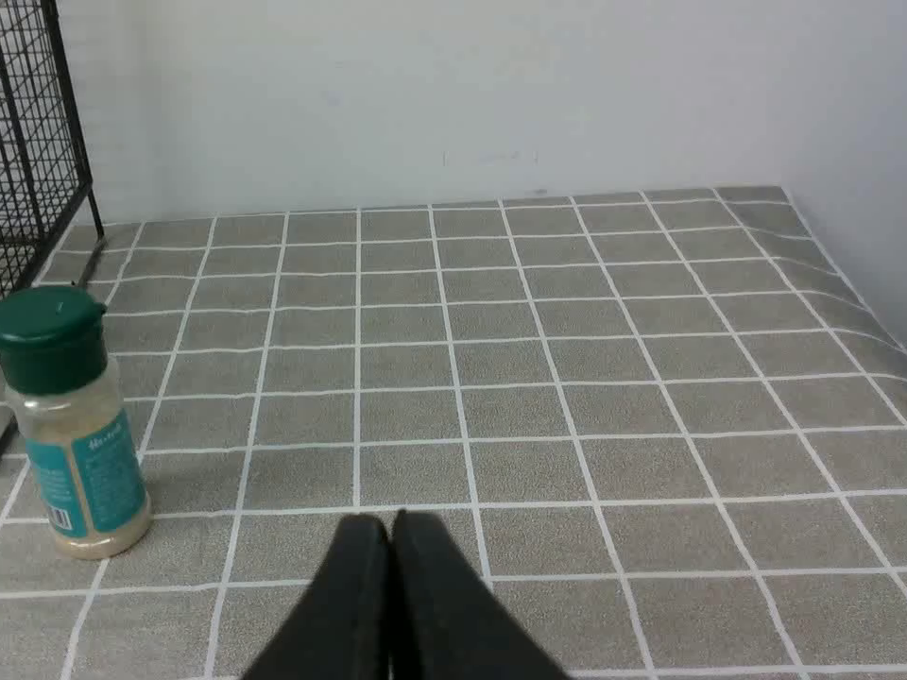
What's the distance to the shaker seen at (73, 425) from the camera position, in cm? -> 29.9
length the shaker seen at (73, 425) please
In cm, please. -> 10.8
